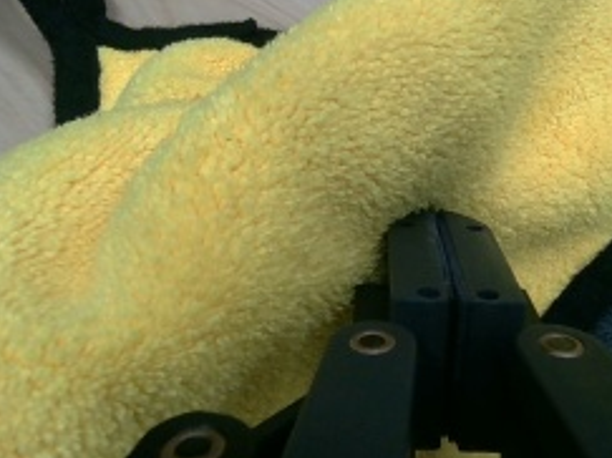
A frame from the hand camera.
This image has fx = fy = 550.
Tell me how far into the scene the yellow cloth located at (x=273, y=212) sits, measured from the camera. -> Somewhere near 0.09 m.
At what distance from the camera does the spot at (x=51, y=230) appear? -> Depth: 0.10 m.
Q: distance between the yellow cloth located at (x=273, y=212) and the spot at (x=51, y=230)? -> Best guess: 0.04 m.
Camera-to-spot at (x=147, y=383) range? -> Its depth is about 0.09 m.
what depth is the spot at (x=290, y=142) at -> 0.09 m from the camera.
